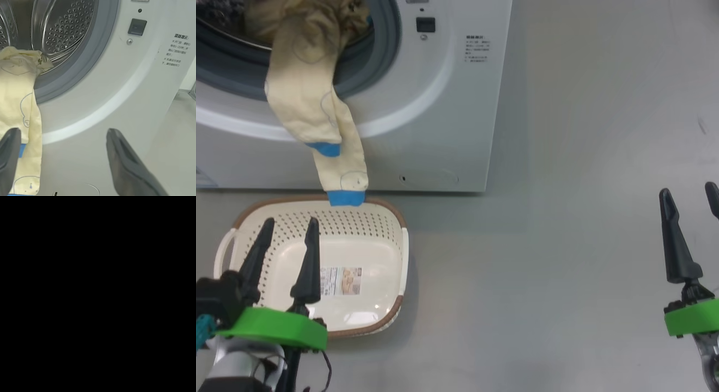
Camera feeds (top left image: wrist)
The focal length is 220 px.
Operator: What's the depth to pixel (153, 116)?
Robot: I'd estimate 0.409 m.
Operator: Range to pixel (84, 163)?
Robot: About 0.451 m from the camera.
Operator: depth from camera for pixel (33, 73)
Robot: About 0.390 m from the camera.
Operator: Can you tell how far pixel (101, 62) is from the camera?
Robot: That's 0.359 m.
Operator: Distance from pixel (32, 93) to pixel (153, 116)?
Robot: Roughly 0.214 m in a straight line.
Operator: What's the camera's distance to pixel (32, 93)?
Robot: Close to 0.360 m.
